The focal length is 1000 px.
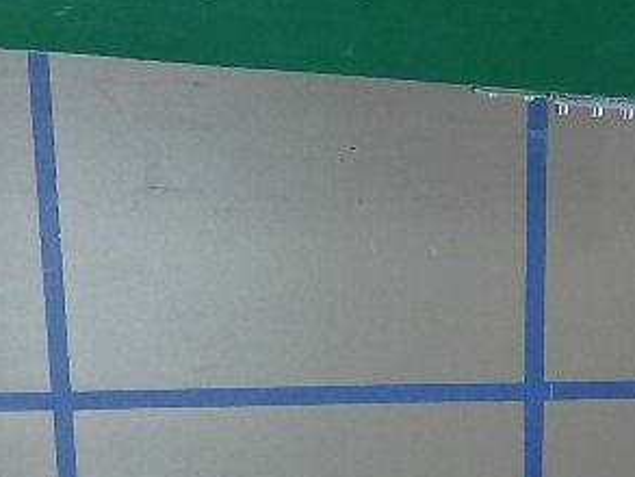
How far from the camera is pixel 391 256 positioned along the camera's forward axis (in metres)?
0.512

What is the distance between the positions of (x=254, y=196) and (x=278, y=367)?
0.091m

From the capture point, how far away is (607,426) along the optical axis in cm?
52.3

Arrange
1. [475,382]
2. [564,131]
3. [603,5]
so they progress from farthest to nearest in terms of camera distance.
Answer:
[475,382], [564,131], [603,5]

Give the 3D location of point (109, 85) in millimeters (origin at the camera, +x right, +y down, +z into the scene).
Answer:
(-101, -76, 506)

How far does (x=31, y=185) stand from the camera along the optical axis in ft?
1.714

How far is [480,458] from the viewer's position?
534mm

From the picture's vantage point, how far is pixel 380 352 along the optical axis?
0.526m

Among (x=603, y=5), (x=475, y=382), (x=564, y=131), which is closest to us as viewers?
(x=603, y=5)

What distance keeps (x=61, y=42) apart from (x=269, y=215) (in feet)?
0.449

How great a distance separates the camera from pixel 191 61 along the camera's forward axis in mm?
425

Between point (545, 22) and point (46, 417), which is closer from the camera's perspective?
point (545, 22)

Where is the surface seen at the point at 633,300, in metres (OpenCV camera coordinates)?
(0.163, 0.033, 0.505)

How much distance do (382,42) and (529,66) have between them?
63 mm

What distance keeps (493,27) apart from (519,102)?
8.5 centimetres

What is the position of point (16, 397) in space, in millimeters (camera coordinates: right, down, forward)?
(-154, 81, 554)

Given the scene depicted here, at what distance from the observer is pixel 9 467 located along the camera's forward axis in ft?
1.846

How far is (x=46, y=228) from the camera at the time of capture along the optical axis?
20.76 inches

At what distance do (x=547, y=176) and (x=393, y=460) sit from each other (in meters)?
0.172

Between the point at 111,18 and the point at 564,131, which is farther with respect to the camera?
the point at 564,131

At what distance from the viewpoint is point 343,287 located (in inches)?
20.43

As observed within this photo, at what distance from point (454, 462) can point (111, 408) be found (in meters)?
0.181
